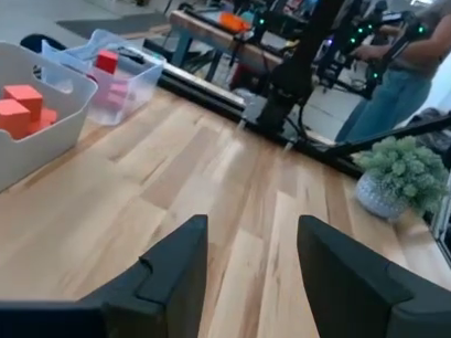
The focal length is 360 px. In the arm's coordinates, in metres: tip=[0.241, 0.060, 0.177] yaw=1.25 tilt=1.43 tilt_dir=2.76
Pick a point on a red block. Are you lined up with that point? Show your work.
Red block: at (7, 116)
Going straight down, the gripper lands: below the image
Gap right in the image ≈ -0.190 m
Gap up in the image ≈ 0.241 m
Image right, in the arm's axes = (cos(yaw), sin(yaw)) = (cos(1.25), sin(1.25)) = (0.315, 0.949)
Image up, in the arm's axes = (-sin(yaw), cos(yaw)) = (-0.949, 0.315)
Move = gap right · image right + gap up · image up = -0.190 · (0.315, 0.949) + 0.241 · (-0.949, 0.315) = (-0.289, -0.104) m
Goal = tip + move = (0.241, 0.060) + (-0.289, -0.104) = (-0.048, -0.044) m
Length of the move = √((-0.289)² + (-0.104)²) = 0.307 m
Lined up (within 0.02 m)? 0.307 ≥ 0.02, so no
